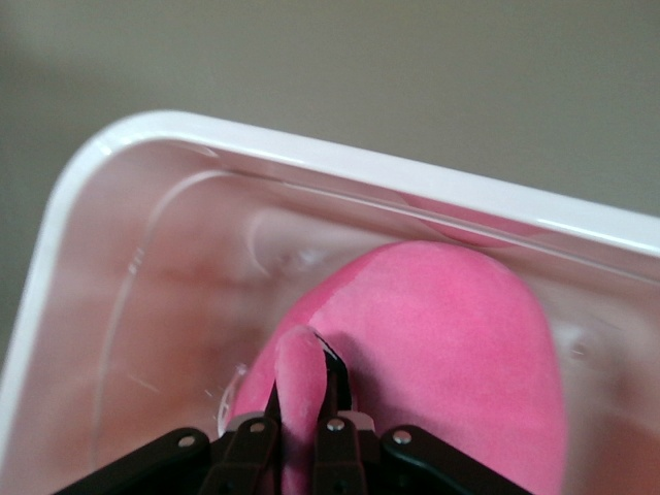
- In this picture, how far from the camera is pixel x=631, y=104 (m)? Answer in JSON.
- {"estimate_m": 0.245}
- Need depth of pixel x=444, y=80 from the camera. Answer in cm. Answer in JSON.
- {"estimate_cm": 27.2}
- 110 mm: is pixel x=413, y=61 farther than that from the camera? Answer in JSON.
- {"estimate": true}
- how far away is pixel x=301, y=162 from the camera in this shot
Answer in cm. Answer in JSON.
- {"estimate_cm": 14.2}
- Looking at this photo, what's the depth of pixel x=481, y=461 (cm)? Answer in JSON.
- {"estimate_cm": 16.2}
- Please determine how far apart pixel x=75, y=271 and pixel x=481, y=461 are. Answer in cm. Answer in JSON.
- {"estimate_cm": 19.4}
